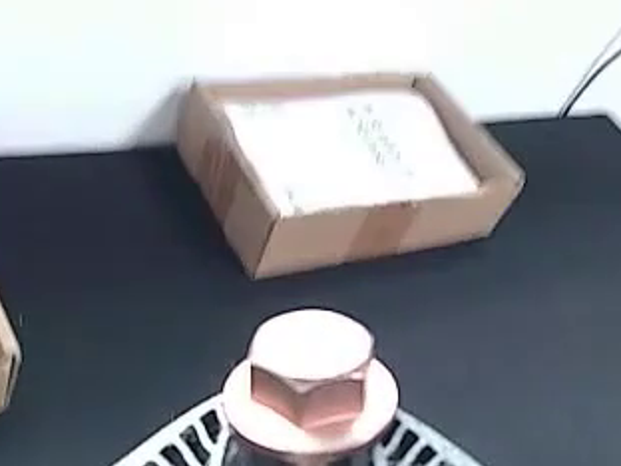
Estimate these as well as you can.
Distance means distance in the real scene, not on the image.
### distance from the spot at pixel 472,369 to the spot at pixel 303,188?
15.2 centimeters

### Tell me the distance from the viewpoint to the spot at pixel 162,293.
49.8 centimeters

### Report the depth value at the copper bolt at 309,383.
11.1 centimeters

### I want to know how far the spot at pixel 303,188 is from the camera.
54.3 centimeters

### Please tell me whether the spot at pixel 522,86 or the spot at pixel 472,369 is farther from the camera.
the spot at pixel 522,86

### Is the spot at pixel 102,235 less than 20 centimeters away from where the picture was taken? Yes or no?
no

### How far back from the lens is the spot at pixel 8,198?
50.3 centimeters

